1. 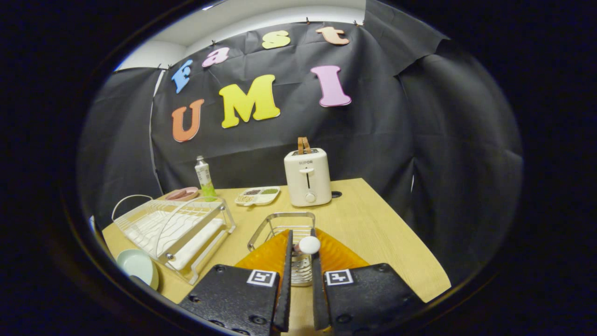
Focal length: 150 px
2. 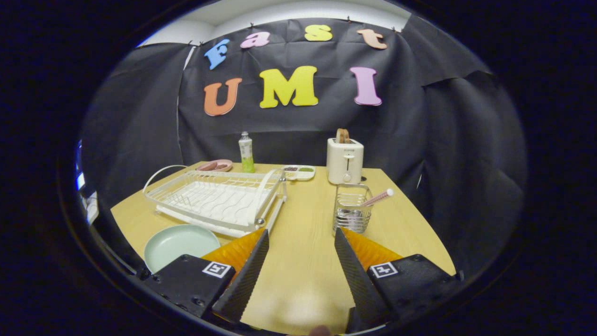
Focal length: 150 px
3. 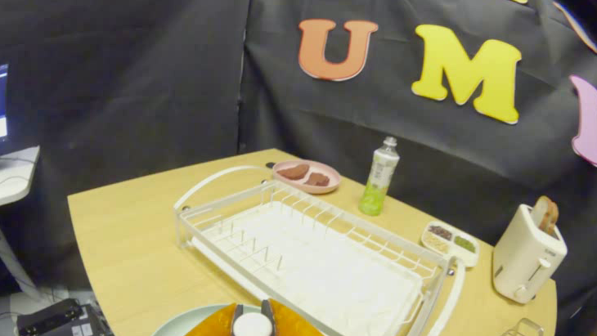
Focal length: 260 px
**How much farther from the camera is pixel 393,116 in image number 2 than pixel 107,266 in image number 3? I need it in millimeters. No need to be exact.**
429 mm.

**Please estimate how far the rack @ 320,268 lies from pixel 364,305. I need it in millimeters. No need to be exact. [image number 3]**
101 mm.

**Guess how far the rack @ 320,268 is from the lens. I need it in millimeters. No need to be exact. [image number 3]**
387 mm.

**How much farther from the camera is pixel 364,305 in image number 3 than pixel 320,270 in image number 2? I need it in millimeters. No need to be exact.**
133 mm.

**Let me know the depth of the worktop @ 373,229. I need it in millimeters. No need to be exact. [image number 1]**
266 mm.

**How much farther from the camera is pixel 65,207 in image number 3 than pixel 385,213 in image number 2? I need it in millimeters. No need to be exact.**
367 mm.

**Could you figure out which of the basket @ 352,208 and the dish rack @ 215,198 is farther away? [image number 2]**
The dish rack.

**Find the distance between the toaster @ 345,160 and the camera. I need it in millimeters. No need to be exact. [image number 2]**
498 mm.

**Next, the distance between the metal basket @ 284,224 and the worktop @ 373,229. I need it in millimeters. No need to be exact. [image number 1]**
197 mm.

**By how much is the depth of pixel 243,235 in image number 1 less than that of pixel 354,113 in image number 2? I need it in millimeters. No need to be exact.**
472 mm.

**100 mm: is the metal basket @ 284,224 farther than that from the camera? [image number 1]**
Yes.

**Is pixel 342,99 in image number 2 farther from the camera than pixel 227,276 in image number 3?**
Yes.

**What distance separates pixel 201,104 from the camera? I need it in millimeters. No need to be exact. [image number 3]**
999 mm.

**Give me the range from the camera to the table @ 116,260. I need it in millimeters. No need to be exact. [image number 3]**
304 mm.

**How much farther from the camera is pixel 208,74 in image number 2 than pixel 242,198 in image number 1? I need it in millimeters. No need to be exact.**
250 mm.

